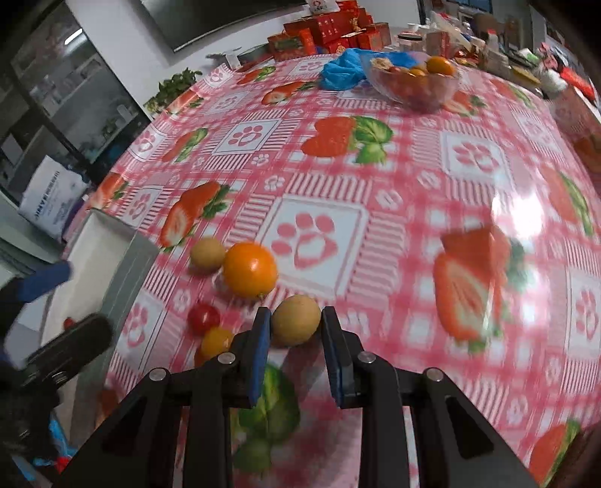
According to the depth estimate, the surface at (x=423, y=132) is 0.178m from the camera.
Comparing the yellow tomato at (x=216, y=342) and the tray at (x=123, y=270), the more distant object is the tray.
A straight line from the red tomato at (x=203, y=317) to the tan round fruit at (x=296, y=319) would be 0.071m long.
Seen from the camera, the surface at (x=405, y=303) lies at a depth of 0.121m.
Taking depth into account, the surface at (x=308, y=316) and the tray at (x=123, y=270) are 0.176m apart.
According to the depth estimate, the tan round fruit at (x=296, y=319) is 0.107m from the camera.
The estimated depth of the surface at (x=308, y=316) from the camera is 0.108m.
